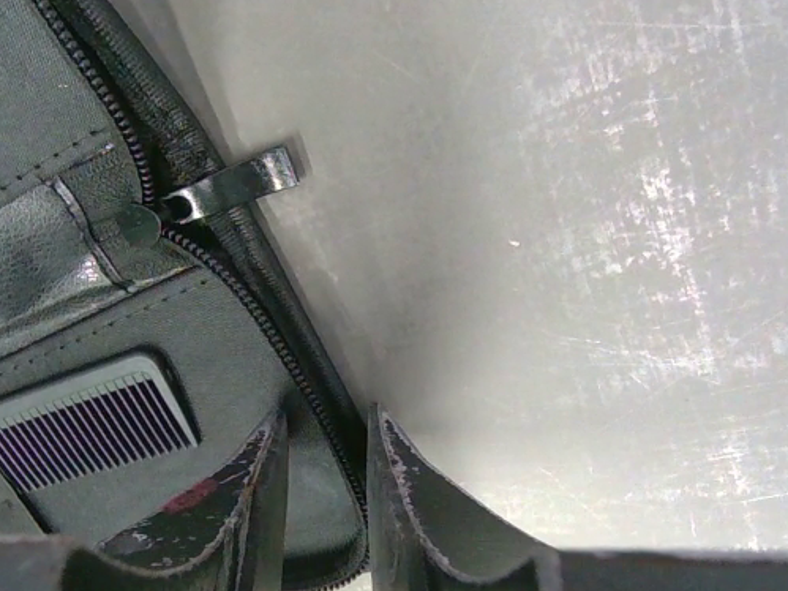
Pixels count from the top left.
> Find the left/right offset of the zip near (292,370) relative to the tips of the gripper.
Left 0.8 cm.
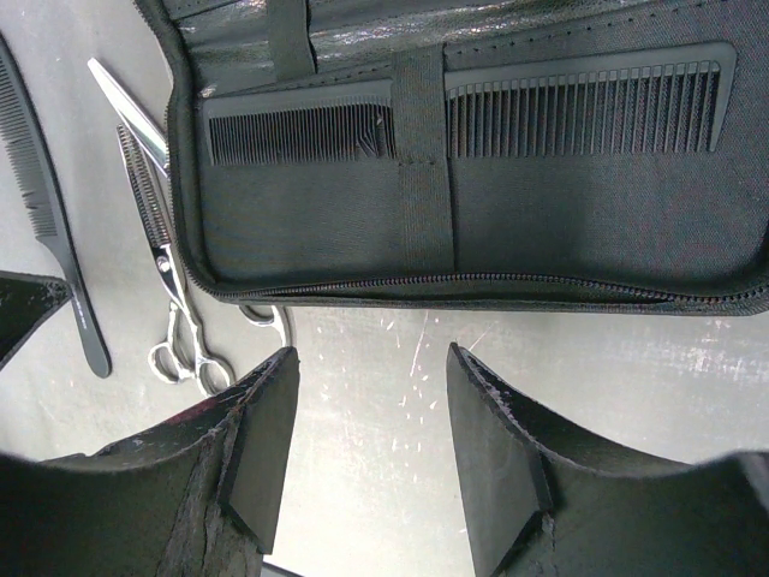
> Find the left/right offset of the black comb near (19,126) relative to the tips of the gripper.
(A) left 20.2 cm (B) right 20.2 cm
A
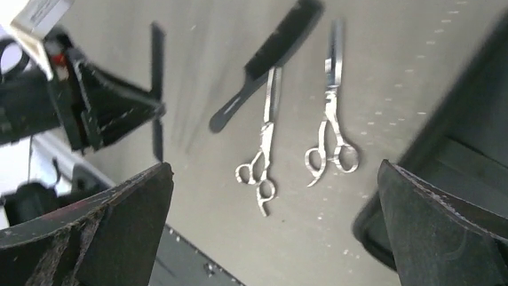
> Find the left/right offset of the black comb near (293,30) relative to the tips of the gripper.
Right 1.4 cm.
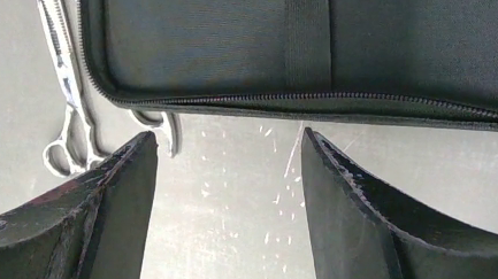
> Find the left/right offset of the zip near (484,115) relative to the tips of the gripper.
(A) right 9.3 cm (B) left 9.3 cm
A
